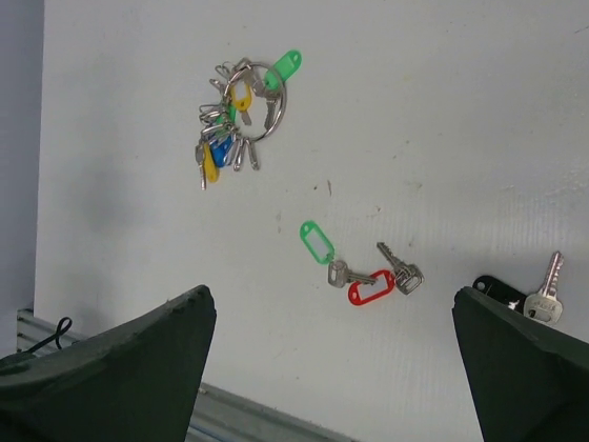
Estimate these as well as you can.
If a pointer landed on the yellow tag at pixel (242, 104) when it was meant for the red key at pixel (361, 293), which direction would correct it, left or right?
Answer:
Right.
If objects were handed over in order from the top of the image to the bottom, which of the green tag at pixel (317, 241) or the yellow tag at pixel (242, 104) would be handed over last?
Answer:
The green tag.
If someone looked at this image through the back of the sheet, on which side of the yellow tag at pixel (242, 104) would they see the red key at pixel (361, 293), left or right?
Answer:
Left.
